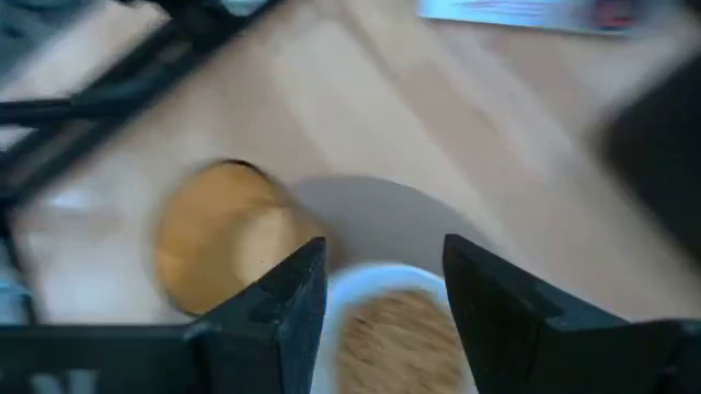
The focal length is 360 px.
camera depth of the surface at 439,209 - 322mm
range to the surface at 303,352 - 74mm
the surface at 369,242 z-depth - 333mm
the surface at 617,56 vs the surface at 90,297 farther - the surface at 90,297
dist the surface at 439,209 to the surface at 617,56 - 204mm
